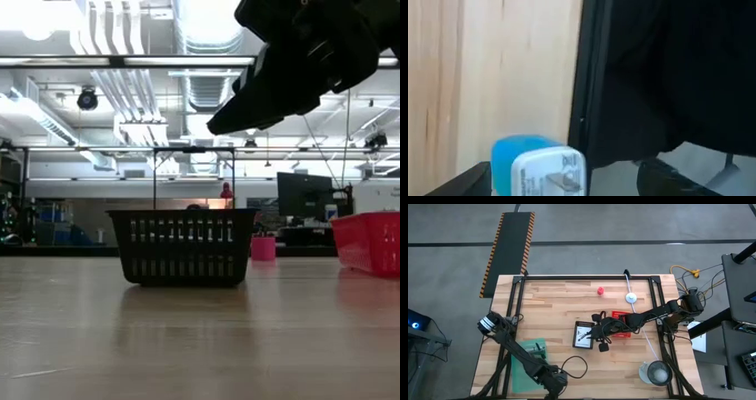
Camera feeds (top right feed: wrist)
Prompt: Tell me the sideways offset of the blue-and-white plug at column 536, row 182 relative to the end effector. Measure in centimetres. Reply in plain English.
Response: The lateral move that lines the hand up with the blue-and-white plug at column 536, row 182 is 1.2 cm to the left.

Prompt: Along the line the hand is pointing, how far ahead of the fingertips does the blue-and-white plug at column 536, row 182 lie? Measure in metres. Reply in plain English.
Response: Only counting the approach direction, the blue-and-white plug at column 536, row 182 is forward of the fingertip plane by 0.011 m.

